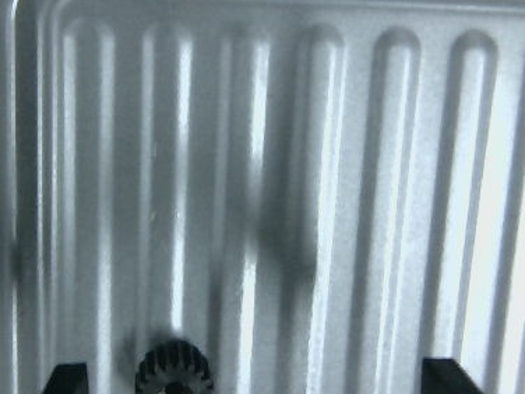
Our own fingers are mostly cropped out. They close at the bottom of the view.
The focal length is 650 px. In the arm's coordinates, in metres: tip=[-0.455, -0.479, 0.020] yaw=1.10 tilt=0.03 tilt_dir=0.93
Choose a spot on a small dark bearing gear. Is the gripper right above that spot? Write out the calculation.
Small dark bearing gear: at (175, 384)
Going straight down, the gripper lands at: (243, 342)
Gap right in the picture ~ -0.021 m
Gap up in the picture ~ -0.008 m
Picture right, in the arm's axes = (cos(yaw), sin(yaw)) = (cos(1.10), sin(1.10)) = (0.454, 0.891)
Picture up, in the arm's axes = (-sin(yaw), cos(yaw)) = (-0.891, 0.454)
Move = gap right * picture right + gap up * picture up = -0.021 * (0.454, 0.891) + (-0.008) * (-0.891, 0.454) = (-0.002, -0.022) m
New position = tip + move = (-0.455, -0.479) + (-0.002, -0.022) = (-0.457, -0.501) m
Distance to move = sqrt((-0.002)**2 + (-0.022)**2) = 0.022 m
Lined up (within 0.02 m)? 0.022 >= 0.02, so no
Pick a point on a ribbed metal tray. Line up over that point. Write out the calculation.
Ribbed metal tray: at (330, 150)
Going straight down, the gripper lands at: (243, 342)
Gap right in the picture ~ 0.024 m
Gap up in the picture ~ 0.056 m
Picture right, in the arm's axes = (cos(yaw), sin(yaw)) = (cos(1.10), sin(1.10)) = (0.454, 0.891)
Picture up, in the arm's axes = (-sin(yaw), cos(yaw)) = (-0.891, 0.454)
Move = gap right * picture right + gap up * picture up = 0.024 * (0.454, 0.891) + 0.056 * (-0.891, 0.454) = (-0.039, 0.047) m
New position = tip + move = (-0.455, -0.479) + (-0.039, 0.047) = (-0.494, -0.432) m
Distance to move = sqrt((-0.039)**2 + 0.047**2) = 0.061 m
Already lined up (within 0.02 m)? 0.061 >= 0.02, so no
